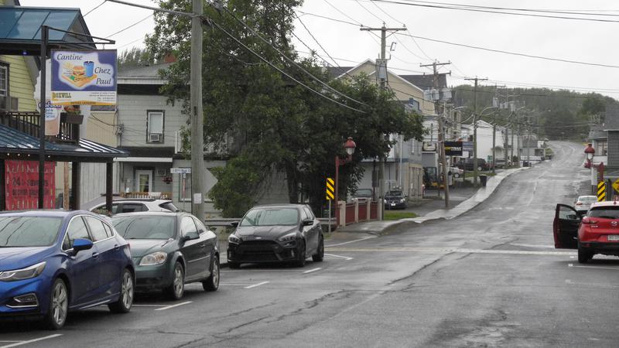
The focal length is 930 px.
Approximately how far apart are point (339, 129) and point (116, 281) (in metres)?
35.0

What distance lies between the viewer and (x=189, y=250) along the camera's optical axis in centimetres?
1680

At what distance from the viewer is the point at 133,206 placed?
2898 centimetres

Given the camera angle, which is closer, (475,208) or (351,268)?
(351,268)

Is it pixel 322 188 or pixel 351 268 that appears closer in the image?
pixel 351 268

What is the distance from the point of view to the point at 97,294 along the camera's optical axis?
13.1 meters

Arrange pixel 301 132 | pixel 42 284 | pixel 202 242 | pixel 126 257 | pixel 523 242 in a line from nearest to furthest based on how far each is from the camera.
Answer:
pixel 42 284 → pixel 126 257 → pixel 202 242 → pixel 523 242 → pixel 301 132

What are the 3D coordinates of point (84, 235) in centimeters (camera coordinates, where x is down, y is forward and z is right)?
(87, 1320, -318)

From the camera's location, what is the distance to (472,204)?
7269 centimetres

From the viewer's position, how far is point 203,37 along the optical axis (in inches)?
1658

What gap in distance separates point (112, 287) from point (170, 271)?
7.02 ft

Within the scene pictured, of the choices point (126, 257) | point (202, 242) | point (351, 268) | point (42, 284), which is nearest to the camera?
point (42, 284)

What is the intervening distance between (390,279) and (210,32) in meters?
24.5

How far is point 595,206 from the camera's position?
25516 mm

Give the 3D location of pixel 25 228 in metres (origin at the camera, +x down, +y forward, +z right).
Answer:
(0.73, 12.51, -3.81)

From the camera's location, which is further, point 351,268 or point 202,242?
point 351,268

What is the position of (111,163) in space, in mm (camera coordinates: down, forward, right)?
(-301, 26828, -5714)

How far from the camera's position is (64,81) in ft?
74.5

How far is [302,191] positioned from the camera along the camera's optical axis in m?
49.7

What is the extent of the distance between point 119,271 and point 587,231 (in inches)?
596

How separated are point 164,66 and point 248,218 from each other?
3093 centimetres

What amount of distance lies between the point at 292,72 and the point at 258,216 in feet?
71.0

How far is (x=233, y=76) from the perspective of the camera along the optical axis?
42.8 metres
